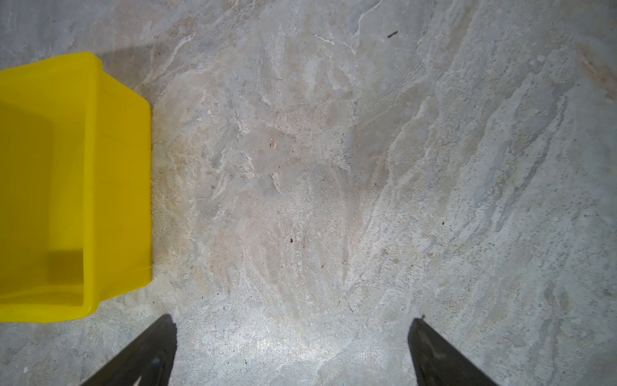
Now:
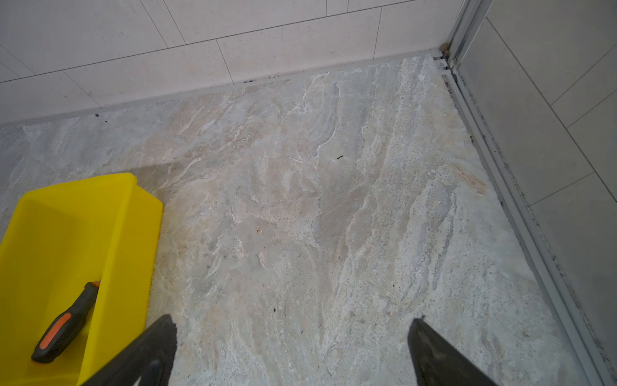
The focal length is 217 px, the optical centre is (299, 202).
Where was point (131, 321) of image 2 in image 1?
[134, 241]
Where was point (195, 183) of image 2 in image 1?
[187, 76]
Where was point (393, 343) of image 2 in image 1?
[430, 286]
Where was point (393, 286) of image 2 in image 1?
[443, 223]
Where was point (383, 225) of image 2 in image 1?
[442, 143]
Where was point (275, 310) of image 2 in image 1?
[292, 240]
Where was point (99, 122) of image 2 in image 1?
out of view
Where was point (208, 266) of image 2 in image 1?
[213, 187]
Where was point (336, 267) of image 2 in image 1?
[370, 196]
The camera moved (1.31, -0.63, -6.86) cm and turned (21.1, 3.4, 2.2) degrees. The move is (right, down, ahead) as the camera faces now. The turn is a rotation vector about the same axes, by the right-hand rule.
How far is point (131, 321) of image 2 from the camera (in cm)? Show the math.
Same point in image 1: (134, 241)
Lens distortion: small, but non-square pixels can throw off triangulation
Depth by eye ≈ 27.0 cm
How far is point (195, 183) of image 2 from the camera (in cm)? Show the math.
Same point in image 1: (187, 76)
Lens distortion: small, but non-square pixels can throw off triangulation
Depth by eye ≈ 37.2 cm
